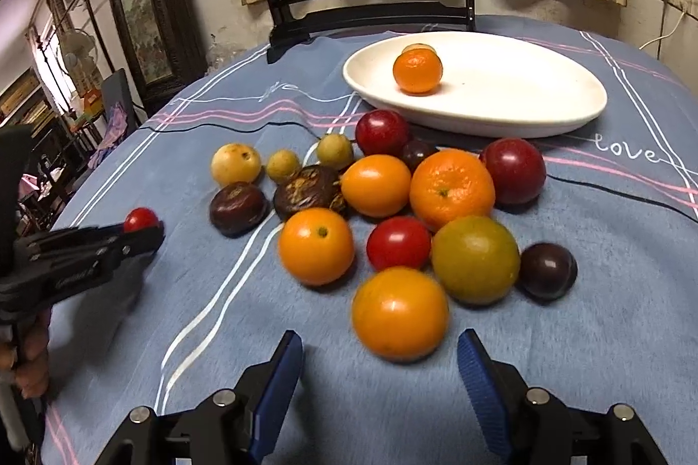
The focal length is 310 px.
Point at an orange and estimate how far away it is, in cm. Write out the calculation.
Location: (401, 306)
Opposite edges: (351, 314), (448, 314)
Size in pixels = 448 − 351 = 97 px
Physical size ≈ 3.6 cm
Distance from the camera = focal length × physical size ÷ size in pixels = 310 × 3.6 ÷ 97 = 11.5 cm
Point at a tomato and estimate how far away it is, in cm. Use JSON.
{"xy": [142, 217], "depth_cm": 18.4}
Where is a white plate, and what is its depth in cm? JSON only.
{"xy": [500, 87], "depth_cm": 25.9}
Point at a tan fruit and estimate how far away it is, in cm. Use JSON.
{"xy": [235, 163], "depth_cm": 19.6}
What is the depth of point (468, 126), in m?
0.19
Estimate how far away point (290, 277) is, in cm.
16.0
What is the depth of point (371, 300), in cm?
11.1
